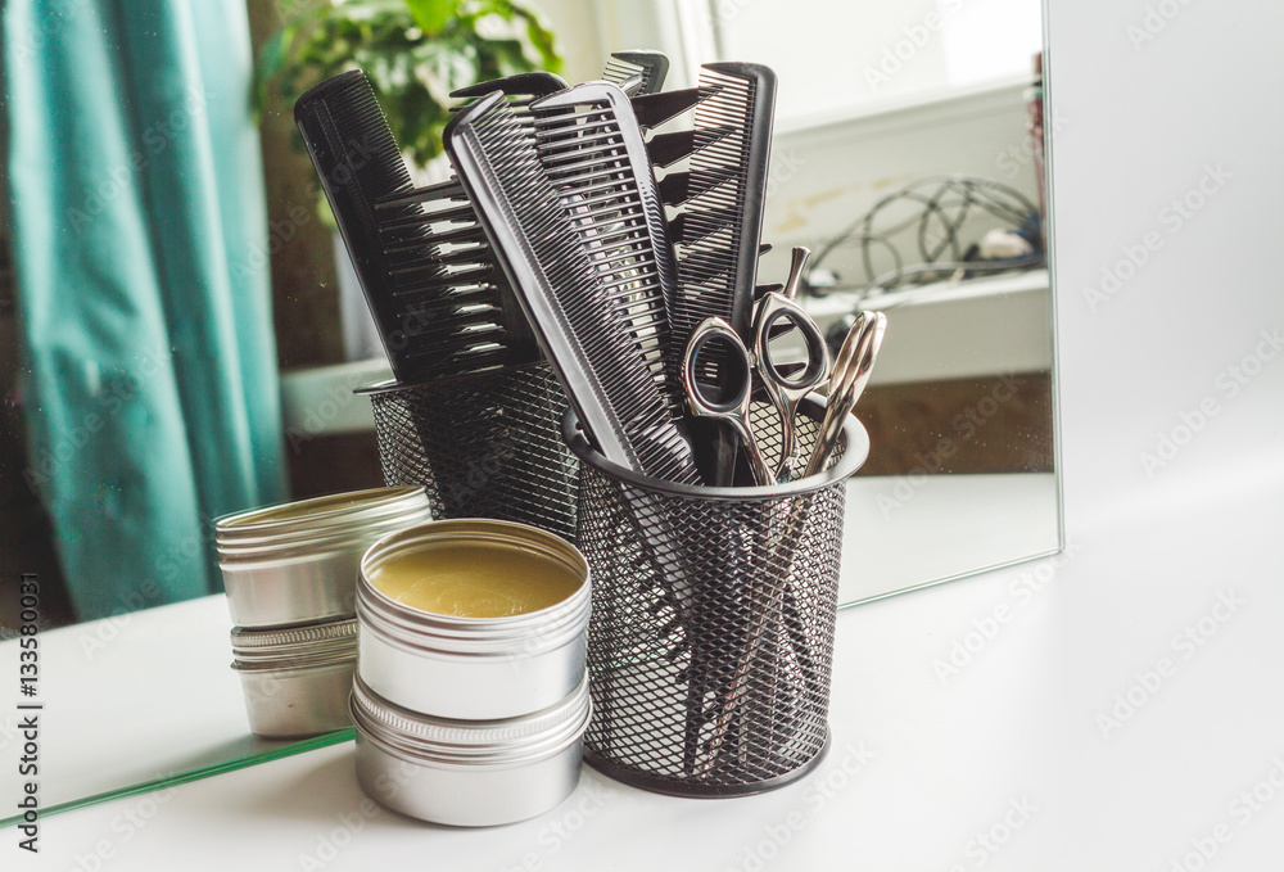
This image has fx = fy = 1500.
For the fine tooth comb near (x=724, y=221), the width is 27 millimetres.
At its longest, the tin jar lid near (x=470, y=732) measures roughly 65 millimetres.
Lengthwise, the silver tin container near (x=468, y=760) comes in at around 63 millimetres.
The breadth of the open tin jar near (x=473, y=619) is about 65 millimetres.
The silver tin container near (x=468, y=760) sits 422 millimetres from the camera.
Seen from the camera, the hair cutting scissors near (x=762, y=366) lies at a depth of 451 millimetres.
